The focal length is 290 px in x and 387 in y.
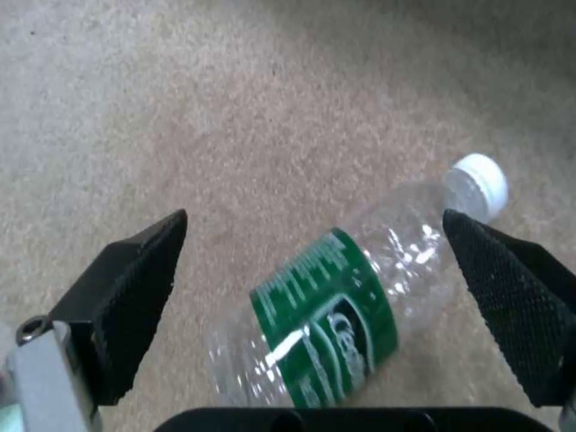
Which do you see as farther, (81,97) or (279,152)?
(81,97)

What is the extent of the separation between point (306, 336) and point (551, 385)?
8.1 centimetres

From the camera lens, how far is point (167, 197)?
0.233 meters

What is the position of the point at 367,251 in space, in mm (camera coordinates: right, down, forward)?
(38, 13, 144)

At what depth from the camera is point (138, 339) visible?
3.41 inches

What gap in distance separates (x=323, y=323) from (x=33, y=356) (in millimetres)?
98

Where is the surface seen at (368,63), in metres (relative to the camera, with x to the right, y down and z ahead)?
(0.066, -0.095, 0.246)

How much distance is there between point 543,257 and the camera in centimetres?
8.3

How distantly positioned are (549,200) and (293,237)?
0.170 m

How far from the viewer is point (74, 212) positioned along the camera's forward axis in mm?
243

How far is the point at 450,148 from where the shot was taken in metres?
0.213

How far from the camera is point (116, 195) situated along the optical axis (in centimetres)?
24.1

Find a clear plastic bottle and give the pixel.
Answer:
(336, 299)

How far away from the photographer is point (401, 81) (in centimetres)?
23.6

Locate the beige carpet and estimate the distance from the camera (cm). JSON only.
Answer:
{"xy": [251, 96], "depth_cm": 25.2}

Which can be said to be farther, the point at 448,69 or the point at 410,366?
the point at 448,69

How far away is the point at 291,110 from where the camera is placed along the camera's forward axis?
242 mm

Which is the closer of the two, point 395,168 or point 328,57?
point 395,168

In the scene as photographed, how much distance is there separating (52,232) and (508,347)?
0.304 metres
